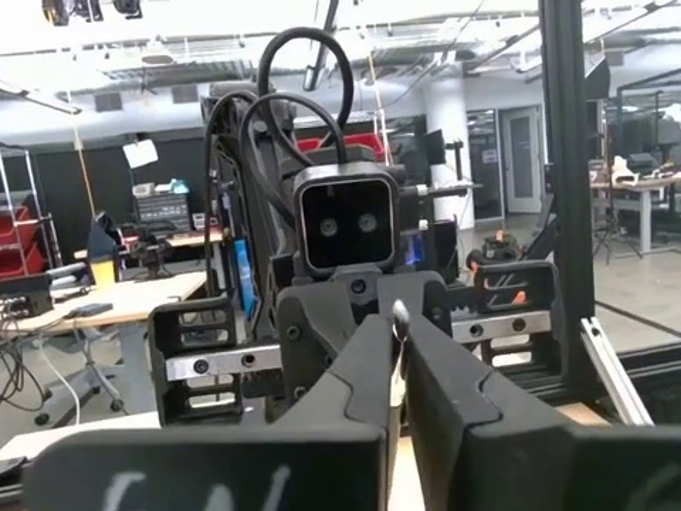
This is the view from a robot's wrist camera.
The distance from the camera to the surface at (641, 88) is 14 feet.
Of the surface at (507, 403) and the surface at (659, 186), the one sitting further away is the surface at (659, 186).
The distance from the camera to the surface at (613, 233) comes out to 15 feet.
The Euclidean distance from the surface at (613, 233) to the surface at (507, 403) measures 17 feet.
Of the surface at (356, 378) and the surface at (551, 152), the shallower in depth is the surface at (356, 378).
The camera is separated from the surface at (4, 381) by 5 feet.
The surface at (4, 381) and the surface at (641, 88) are 18 feet apart.
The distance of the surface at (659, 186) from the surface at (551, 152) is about 15 feet.
